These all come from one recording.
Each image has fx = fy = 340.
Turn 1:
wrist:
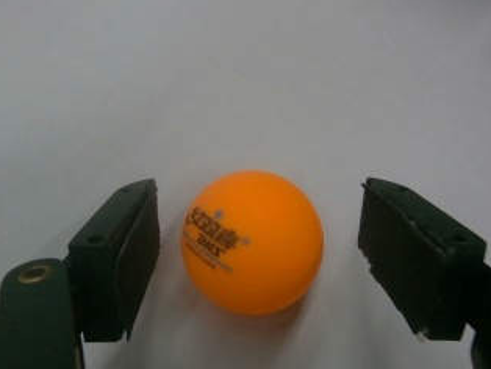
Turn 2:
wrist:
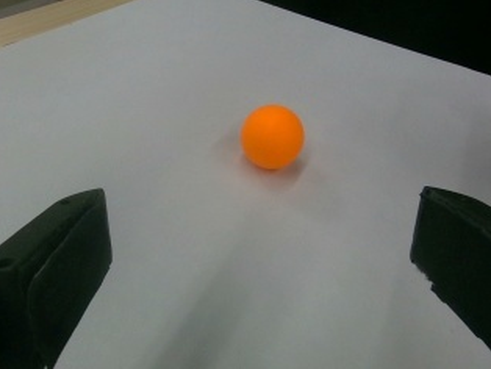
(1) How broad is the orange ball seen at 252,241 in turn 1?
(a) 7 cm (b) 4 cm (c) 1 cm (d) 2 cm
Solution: (b)
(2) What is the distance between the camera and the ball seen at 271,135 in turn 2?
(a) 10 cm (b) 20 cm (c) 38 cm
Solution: (b)
